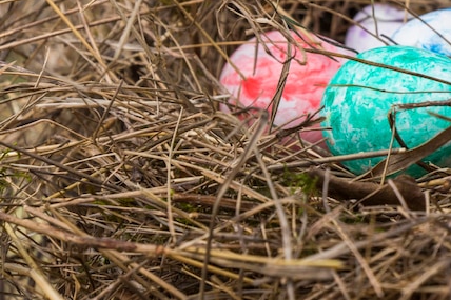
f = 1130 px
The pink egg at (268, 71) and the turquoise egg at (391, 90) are 5.8 centimetres apart.
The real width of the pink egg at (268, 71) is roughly 3.6 centimetres.
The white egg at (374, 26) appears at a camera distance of 42.4 centimetres.
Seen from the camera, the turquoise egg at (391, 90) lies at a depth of 34.7 centimetres.
